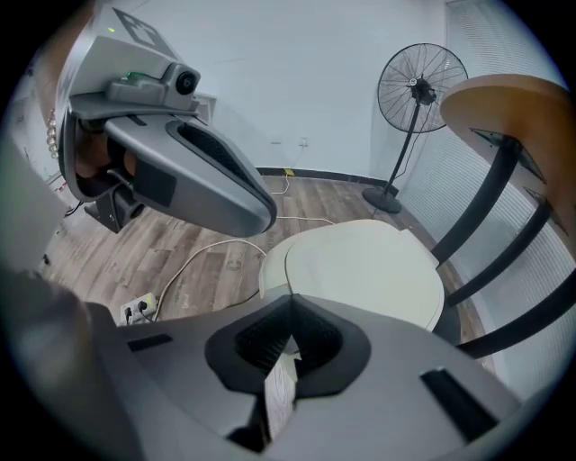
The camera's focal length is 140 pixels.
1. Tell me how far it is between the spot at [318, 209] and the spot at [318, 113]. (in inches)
around 37 in
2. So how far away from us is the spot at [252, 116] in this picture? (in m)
around 1.03 m
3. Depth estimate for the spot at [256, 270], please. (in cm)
around 63 cm
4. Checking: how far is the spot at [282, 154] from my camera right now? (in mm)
around 1296 mm
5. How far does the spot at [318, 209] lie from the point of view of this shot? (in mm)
around 1020 mm
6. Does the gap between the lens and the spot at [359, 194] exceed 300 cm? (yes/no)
no
